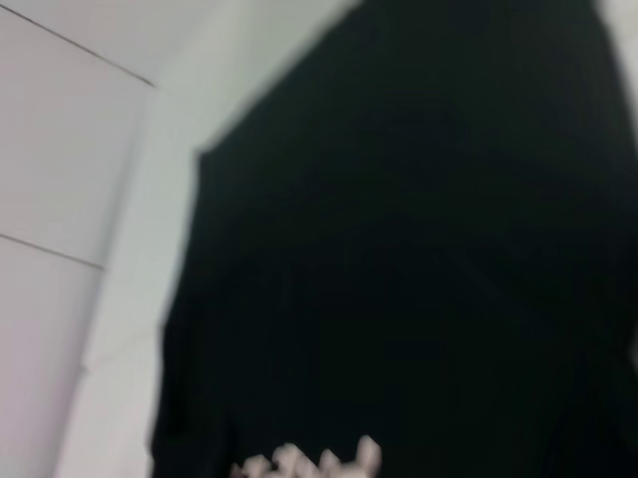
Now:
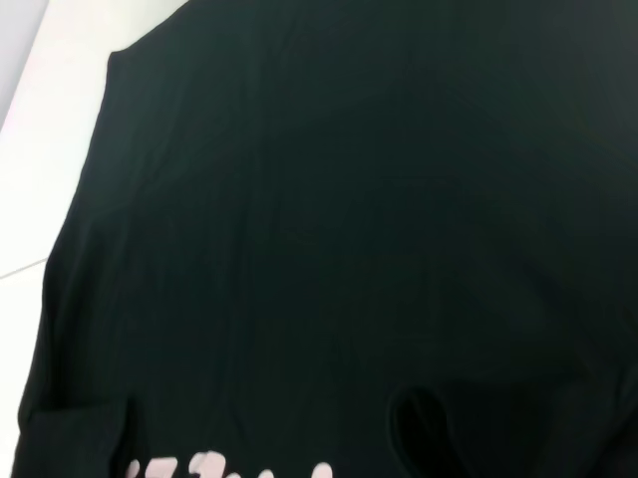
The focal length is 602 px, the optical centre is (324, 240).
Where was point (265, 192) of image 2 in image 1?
[308, 236]
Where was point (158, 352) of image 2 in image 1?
[243, 375]
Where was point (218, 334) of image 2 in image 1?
[284, 353]
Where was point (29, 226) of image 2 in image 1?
[143, 294]
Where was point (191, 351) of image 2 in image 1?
[267, 369]
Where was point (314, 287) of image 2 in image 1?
[347, 304]
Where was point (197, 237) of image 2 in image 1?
[264, 280]
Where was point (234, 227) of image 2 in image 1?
[289, 267]
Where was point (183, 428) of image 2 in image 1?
[267, 431]
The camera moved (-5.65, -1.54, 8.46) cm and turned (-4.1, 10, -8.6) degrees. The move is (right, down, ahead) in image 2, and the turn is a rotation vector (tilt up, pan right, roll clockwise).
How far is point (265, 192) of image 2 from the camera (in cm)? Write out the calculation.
In image 1: (308, 236)
Lens distortion: small
Without the rotation = (308, 236) rotated by (4.1, -10, 8.6) degrees = (205, 182)
Parallax in x = 205 − 265 = -60 px
Pixels from centre = 205 − 324 = -119 px
Depth = (focal length × move right − pixels from centre × move ahead) ÷ parallax = (602 × (-5.65) − (-119) × 8.46) ÷ (-60) = (-3401.3 − (-1006.74)) ÷ (-60) = -2394.56 ÷ (-60) = 39.9 cm
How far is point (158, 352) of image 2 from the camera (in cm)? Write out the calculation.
In image 1: (243, 375)
Lens distortion: small
Without the rotation = (243, 375) rotated by (4.1, -10, 8.6) degrees = (117, 313)
Parallax in x = 117 − 158 = -41 px
Pixels from centre = 117 − 324 = -207 px
Depth = (focal length × move right − pixels from centre × move ahead) ÷ parallax = (602 × (-5.65) − (-207) × 8.46) ÷ (-41) = (-3401.3 − (-1751.22)) ÷ (-41) = -1650.08 ÷ (-41) = 40.2 cm
